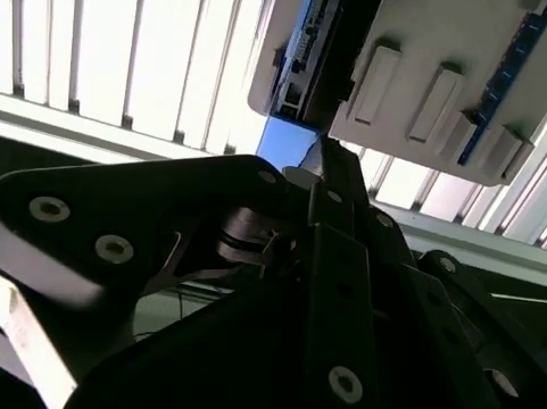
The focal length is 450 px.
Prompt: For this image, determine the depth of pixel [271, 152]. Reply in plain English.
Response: It's 17.7 centimeters away.

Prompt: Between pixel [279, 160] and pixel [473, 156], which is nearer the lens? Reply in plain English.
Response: Pixel [279, 160], by the look of it.

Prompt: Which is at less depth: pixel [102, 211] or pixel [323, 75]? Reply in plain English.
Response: Pixel [102, 211], by the look of it.

